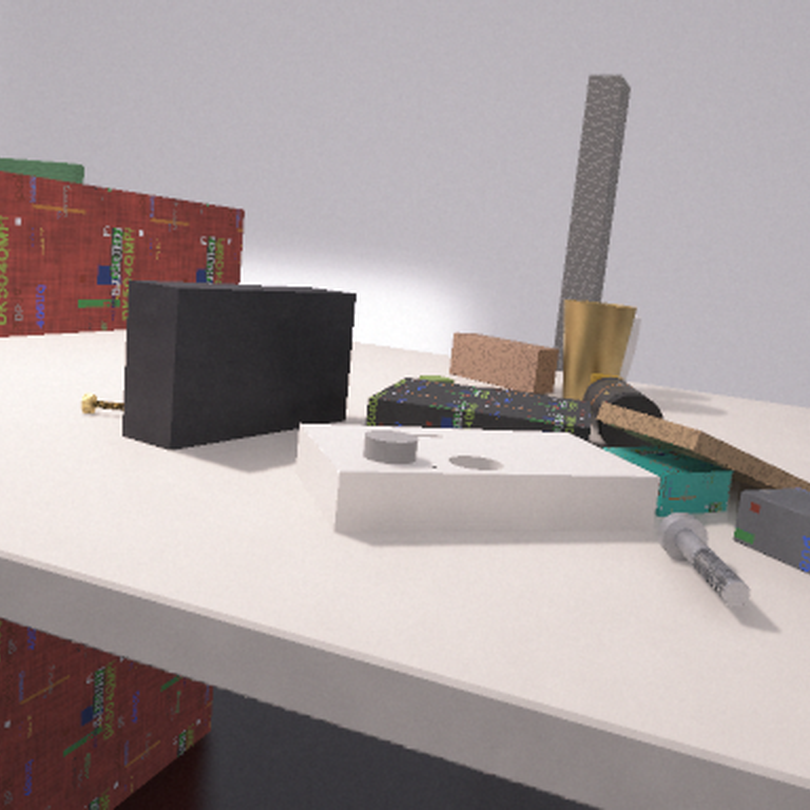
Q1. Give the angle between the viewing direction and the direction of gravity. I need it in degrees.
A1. 80°

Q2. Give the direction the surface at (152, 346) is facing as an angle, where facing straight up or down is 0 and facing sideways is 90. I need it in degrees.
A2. 90°

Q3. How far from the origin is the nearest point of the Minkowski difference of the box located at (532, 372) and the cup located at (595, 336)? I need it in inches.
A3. 0.4 inches

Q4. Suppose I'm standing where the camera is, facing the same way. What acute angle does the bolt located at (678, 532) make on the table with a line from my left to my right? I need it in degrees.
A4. 89°

